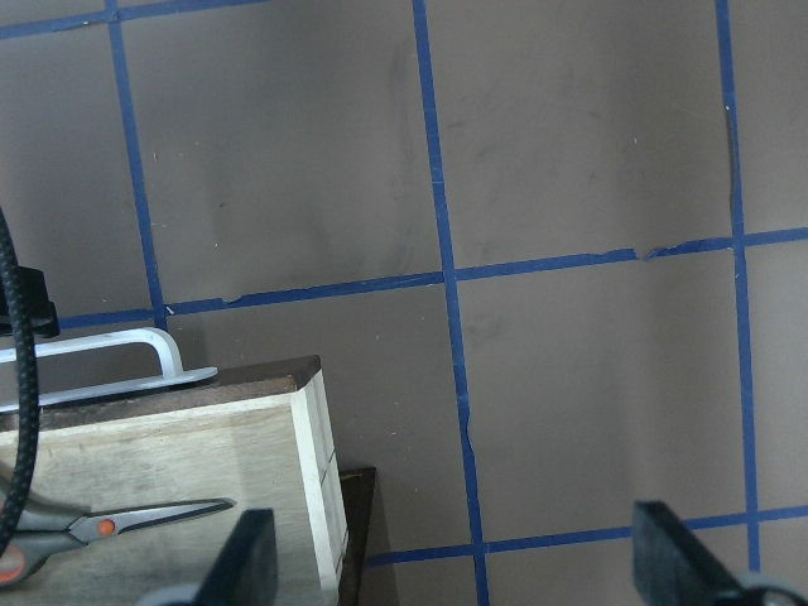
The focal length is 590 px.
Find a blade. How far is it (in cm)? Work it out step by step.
Pixel: (94, 527)
Edge pixels: (69, 532), (217, 498)
Apparent size = √((217 - 69)² + (532 - 498)²) = 152 px
Real size ≈ 9.3 cm
Distance = focal length · real size / apparent size = 590 · 9.3 / 152 = 36.1 cm
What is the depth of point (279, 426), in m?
0.369
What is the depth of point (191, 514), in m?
0.374
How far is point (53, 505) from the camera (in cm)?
37.1
